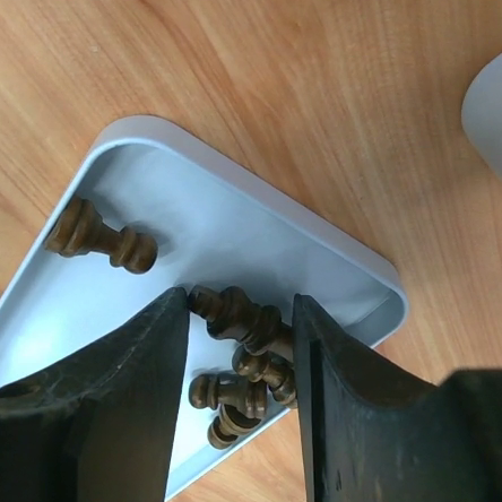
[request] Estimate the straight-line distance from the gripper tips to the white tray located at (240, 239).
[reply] about 0.024 meters
